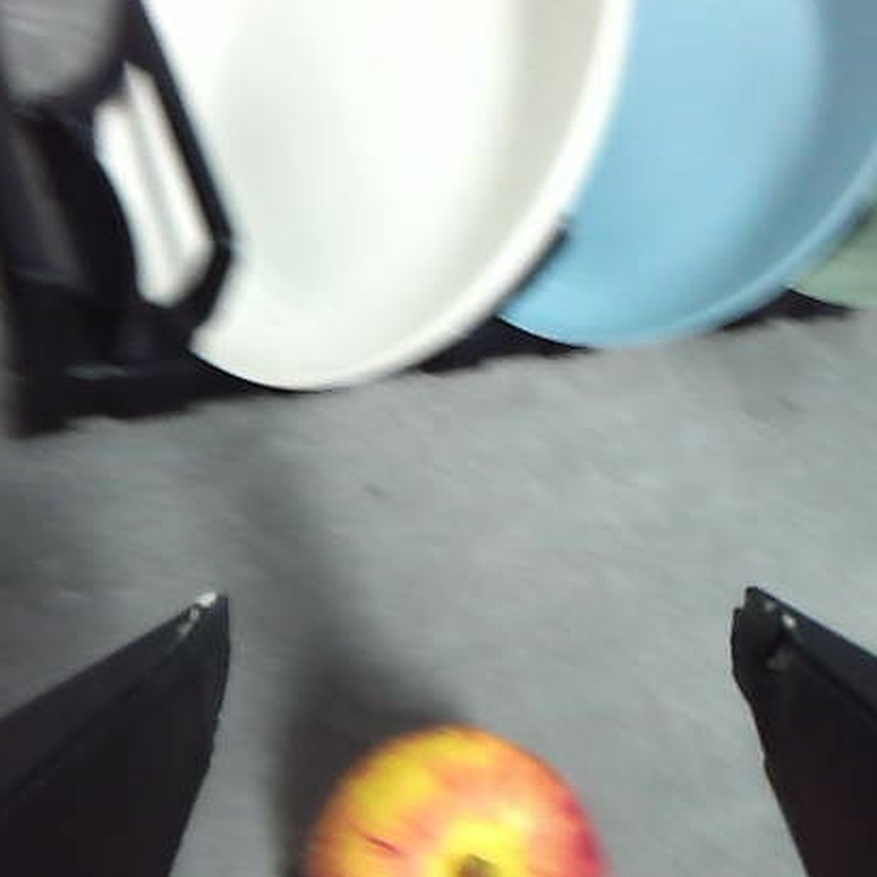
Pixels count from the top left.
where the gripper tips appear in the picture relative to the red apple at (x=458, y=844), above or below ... above
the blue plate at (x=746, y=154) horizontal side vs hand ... right
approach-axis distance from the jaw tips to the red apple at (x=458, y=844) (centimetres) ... 6.5
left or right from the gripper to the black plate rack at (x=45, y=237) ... left
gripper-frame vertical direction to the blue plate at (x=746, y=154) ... up
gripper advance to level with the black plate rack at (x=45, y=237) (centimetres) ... 13.8
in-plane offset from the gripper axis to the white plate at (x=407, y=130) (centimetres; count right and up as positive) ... [-2.5, 5.3]
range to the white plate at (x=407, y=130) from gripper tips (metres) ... 0.214
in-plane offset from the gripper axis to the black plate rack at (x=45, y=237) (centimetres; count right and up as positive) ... [-11.4, 3.0]
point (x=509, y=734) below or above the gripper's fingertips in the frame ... below
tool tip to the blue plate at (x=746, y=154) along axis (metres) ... 0.245
